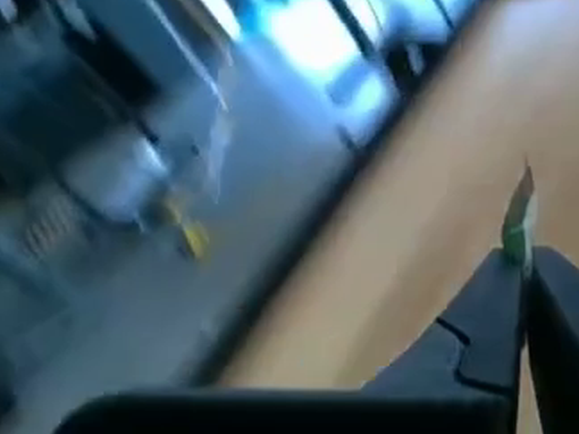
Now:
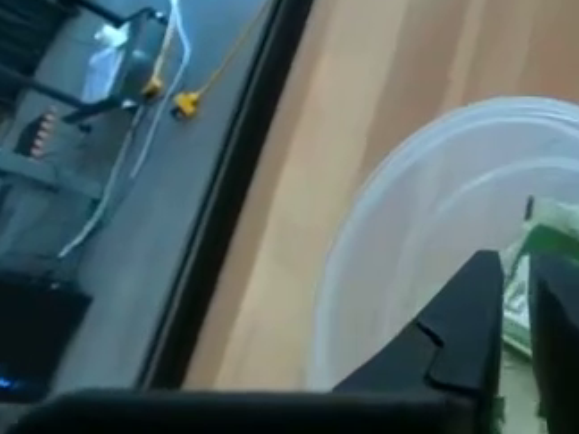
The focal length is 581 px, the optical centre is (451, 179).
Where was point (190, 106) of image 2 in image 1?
[200, 248]
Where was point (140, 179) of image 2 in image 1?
[122, 299]
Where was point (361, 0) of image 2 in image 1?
[378, 234]
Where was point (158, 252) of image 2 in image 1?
[110, 380]
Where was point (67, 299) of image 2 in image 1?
out of view
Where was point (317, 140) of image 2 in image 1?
[306, 346]
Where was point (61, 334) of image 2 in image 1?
out of view
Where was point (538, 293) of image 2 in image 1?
on the gripper
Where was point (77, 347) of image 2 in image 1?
out of view
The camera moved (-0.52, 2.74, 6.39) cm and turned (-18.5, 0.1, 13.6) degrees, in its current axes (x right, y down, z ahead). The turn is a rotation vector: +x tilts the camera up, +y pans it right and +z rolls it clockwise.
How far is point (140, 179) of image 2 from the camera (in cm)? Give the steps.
Same point in image 1: (122, 299)
Lens distortion: small
With the camera's turn undone = (122, 299) rotated by (18.5, -0.1, -13.6) degrees = (146, 183)
Parallax in x = 146 - 140 = 6 px, too small to triangulate
Estimated depth ≈ 264.9 cm
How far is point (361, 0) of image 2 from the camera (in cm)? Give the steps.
Same point in image 1: (378, 234)
Lens distortion: small
With the camera's turn undone = (378, 234) rotated by (18.5, -0.1, -13.6) degrees = (368, 62)
Parallax in y = 62 - 0 = 62 px
Pixels from centre = 62 - 179 = -117 px
Depth = (focal length × move down - pixels from centre × move ahead) / parallax = (581 × 2.74 - (-117) × 6.39) / 62 = (1591.94 - (-747.63)) / 62 = 2339.57 / 62 = 37.7 cm
